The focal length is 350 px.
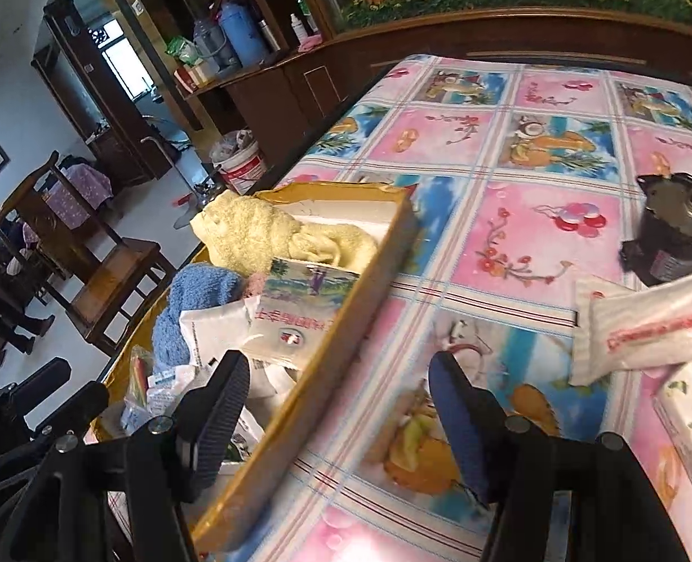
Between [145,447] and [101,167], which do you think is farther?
[101,167]

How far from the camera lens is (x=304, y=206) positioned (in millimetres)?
333

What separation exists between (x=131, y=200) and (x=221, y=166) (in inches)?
83.49

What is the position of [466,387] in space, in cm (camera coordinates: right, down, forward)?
(3.5, 3.1, 9.4)

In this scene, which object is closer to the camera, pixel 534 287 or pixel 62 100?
pixel 534 287

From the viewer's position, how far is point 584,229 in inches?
8.81

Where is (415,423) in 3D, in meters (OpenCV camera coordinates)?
(0.041, 0.084, 0.191)

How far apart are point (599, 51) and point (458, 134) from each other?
3.178 ft

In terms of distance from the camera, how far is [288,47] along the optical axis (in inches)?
51.44

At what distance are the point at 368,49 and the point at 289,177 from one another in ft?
3.65

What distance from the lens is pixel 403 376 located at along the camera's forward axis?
21.3 centimetres

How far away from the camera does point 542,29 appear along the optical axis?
774mm

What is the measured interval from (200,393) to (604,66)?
2.164ft

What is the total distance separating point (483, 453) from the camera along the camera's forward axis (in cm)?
6.9

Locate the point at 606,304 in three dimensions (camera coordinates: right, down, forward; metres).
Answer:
(0.150, 0.015, 0.159)

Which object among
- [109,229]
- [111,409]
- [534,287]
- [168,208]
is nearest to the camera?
[534,287]

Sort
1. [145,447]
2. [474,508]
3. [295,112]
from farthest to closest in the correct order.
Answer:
[295,112] > [474,508] > [145,447]

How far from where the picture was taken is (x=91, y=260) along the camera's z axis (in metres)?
1.16

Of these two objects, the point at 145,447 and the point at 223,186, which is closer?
the point at 145,447

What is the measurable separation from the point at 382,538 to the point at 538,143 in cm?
37.2

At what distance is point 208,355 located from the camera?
0.22 meters

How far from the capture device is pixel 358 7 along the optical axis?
1092mm

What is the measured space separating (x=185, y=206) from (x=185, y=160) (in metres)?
1.02
